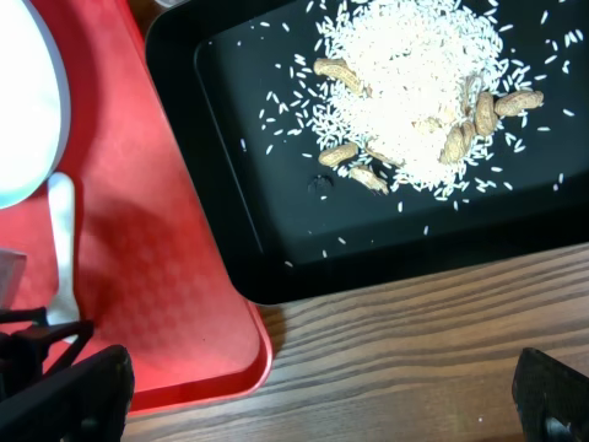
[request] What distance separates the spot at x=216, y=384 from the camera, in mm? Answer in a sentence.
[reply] In camera coordinates, the spot at x=216, y=384 has a depth of 336 mm.
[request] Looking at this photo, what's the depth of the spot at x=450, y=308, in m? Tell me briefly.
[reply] The depth of the spot at x=450, y=308 is 0.271 m.
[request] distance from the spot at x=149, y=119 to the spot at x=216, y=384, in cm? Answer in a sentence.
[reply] A straight line from the spot at x=149, y=119 to the spot at x=216, y=384 would be 21.7 cm long.
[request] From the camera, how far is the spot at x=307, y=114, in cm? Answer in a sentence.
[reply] From the viewpoint of this photo, the spot at x=307, y=114 is 25.7 cm away.
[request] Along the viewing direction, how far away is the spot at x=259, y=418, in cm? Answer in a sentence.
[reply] The camera is separated from the spot at x=259, y=418 by 34.3 cm.
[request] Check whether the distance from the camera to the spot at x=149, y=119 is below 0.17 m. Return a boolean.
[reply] False
